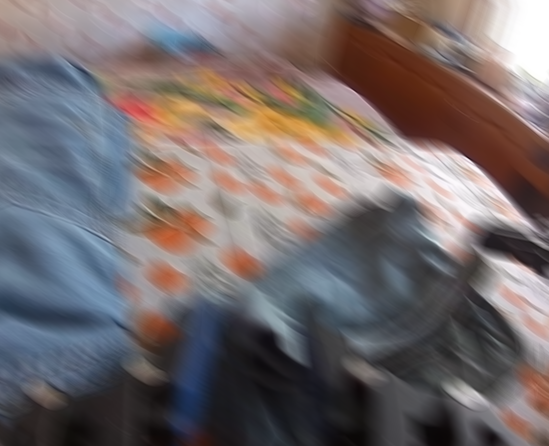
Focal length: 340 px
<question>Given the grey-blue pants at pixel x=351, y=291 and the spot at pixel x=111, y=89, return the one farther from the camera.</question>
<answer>Looks like the spot at pixel x=111, y=89.</answer>
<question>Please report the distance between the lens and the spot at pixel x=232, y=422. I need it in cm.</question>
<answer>Roughly 13.7 cm.</answer>
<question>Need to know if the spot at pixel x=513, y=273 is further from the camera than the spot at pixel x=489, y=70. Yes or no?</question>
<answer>No.</answer>
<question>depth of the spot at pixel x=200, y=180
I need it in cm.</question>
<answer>Around 28.7 cm.</answer>
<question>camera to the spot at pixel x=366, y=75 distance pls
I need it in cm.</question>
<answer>I'd estimate 185.7 cm.</answer>
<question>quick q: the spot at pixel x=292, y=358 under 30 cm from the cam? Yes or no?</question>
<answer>Yes.</answer>
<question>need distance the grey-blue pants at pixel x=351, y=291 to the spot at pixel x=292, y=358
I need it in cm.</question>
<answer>Around 9.7 cm.</answer>
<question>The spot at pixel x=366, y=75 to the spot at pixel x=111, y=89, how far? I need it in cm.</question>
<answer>Looks like 147.9 cm.</answer>
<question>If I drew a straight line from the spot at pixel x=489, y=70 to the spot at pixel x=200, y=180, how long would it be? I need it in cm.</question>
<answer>About 178.8 cm apart.</answer>
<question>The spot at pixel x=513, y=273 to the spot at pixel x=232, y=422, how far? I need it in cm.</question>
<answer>roughly 31.2 cm</answer>
